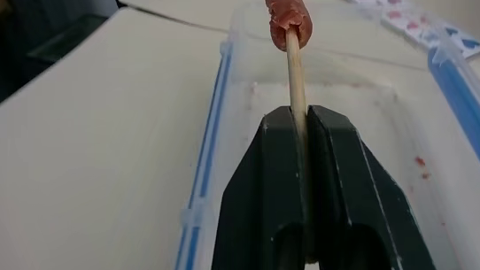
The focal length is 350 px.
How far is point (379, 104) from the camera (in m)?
0.27
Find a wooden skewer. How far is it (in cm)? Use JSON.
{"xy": [296, 73], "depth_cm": 11.0}
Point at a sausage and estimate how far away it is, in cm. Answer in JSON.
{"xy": [285, 10], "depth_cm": 13.5}
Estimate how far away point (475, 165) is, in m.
0.23
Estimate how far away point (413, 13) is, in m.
0.38
